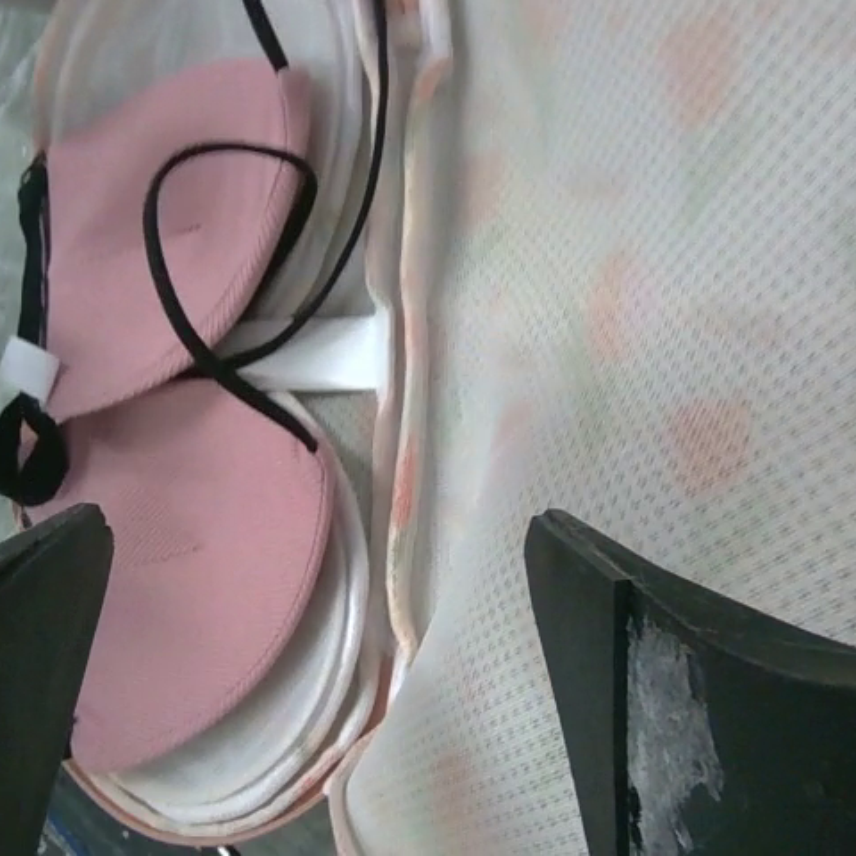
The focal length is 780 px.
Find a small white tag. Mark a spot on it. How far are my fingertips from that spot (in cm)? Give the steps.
Where the fingertips would meet: pixel (317, 522), depth ≈ 14.9 cm
Small white tag: pixel (31, 366), depth ≈ 25.6 cm
Forward = object depth - fingertip depth = 25.6 - 14.9 = 10.7 cm
Right of the fingertips ≈ -9.9 cm
Down from the fingertips ≈ -3.8 cm
Distance = √(forward² + right² + down²) = √(10.7² + (-9.9)² + (-3.8)²) = 15.1 cm
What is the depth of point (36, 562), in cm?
11.3
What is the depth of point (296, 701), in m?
0.22
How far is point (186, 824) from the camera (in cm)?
24.0
